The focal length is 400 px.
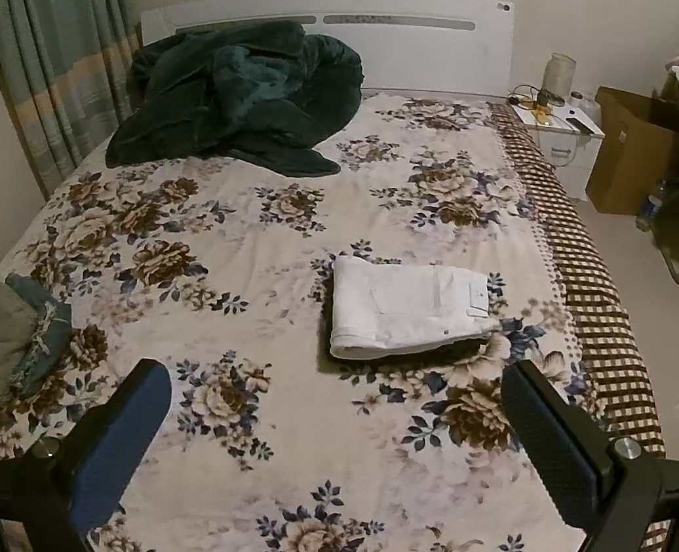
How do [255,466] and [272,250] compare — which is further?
[272,250]

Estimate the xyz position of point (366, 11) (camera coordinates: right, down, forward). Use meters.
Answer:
(0.123, -1.145, 1.464)

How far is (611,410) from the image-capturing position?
61.9cm

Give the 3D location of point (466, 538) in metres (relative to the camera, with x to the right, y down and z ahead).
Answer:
(0.206, 0.432, 0.525)

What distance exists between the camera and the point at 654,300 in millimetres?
1381

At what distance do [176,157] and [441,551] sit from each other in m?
1.32

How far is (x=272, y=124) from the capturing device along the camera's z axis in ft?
3.85

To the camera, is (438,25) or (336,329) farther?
(438,25)

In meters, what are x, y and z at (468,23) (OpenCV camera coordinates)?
(0.582, -1.104, 1.450)

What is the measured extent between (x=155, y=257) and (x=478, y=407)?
2.668 ft

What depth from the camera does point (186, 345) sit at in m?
0.77

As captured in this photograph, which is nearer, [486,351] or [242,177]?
[486,351]

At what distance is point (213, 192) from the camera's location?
111.5 cm

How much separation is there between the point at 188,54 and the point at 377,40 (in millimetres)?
822

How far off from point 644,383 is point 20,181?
2.08 meters

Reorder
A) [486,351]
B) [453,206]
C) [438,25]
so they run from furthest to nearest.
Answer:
1. [438,25]
2. [453,206]
3. [486,351]

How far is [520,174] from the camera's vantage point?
46.39 inches

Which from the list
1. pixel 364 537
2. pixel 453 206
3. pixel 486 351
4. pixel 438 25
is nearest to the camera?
pixel 364 537

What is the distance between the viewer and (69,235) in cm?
98.8

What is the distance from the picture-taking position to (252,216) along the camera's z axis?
1043 mm

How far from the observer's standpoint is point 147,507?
1.818 feet

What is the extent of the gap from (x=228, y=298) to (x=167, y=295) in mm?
150

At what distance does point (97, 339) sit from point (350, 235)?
658 millimetres
